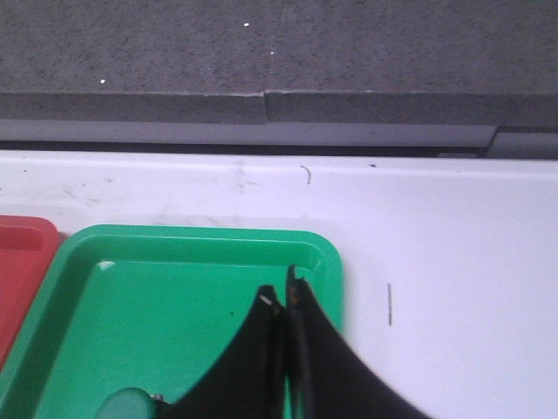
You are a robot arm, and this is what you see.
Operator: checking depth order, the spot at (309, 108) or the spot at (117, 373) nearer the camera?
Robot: the spot at (117, 373)
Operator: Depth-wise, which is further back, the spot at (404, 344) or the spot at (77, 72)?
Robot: the spot at (77, 72)
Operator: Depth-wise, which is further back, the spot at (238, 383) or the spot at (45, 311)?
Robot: the spot at (45, 311)
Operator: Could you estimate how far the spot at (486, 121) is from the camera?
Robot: roughly 401 millimeters
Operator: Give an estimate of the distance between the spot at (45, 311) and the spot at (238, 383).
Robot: roughly 354 millimeters
